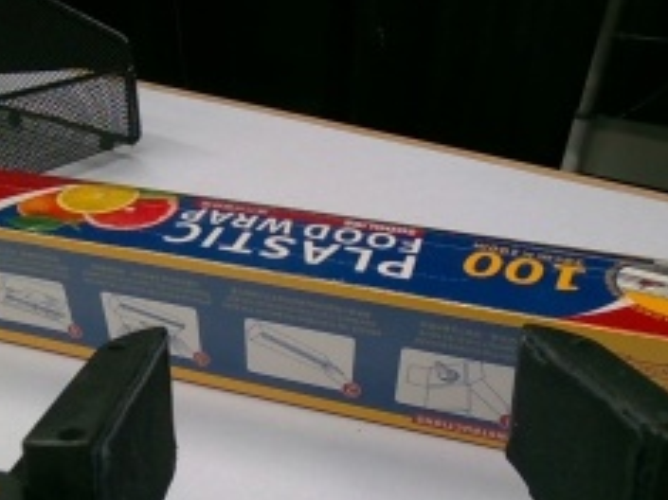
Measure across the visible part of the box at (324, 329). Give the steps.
Physical size ≈ 6.7 cm
Endpoints: (314, 406), (340, 217)
Size in the image = √((340 − 314)² + (406 − 217)²) = 191 px
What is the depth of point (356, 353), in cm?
20.2
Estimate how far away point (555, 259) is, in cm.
19.9
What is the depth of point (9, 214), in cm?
22.7
